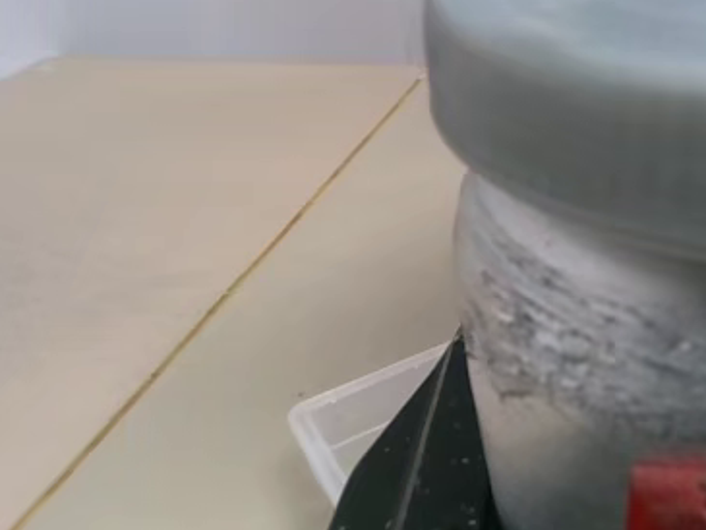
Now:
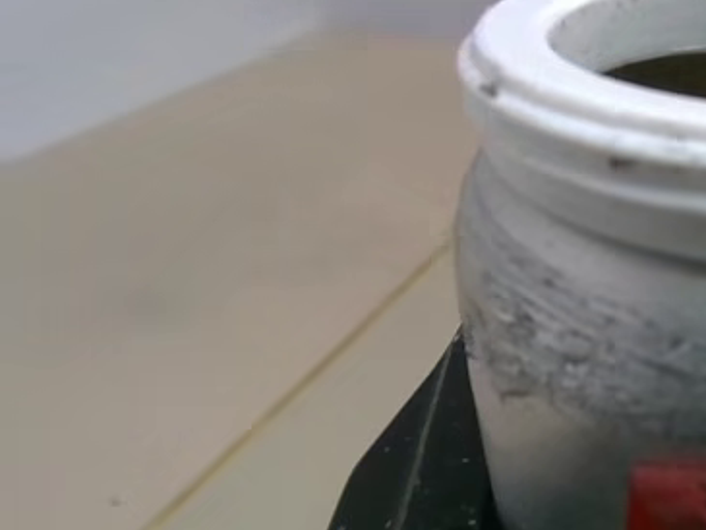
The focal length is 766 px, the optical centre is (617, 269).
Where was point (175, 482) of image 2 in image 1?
out of view
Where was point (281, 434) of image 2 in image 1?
[21, 500]
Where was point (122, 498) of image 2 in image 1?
out of view
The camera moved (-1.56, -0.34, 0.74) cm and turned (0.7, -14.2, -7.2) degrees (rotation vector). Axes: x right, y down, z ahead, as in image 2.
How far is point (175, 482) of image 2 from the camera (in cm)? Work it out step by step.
In image 1: out of view, so can't triangulate
Estimated depth ≈ 30.9 cm
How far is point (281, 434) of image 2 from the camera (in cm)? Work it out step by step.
In image 1: (21, 500)
Lens distortion: too large to triangulate
Estimated depth ≈ 33.0 cm
